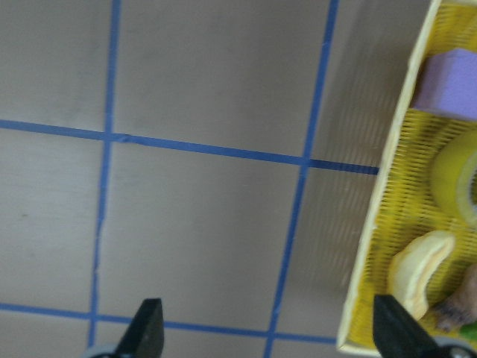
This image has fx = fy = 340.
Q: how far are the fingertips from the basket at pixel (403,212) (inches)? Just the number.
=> 13.2
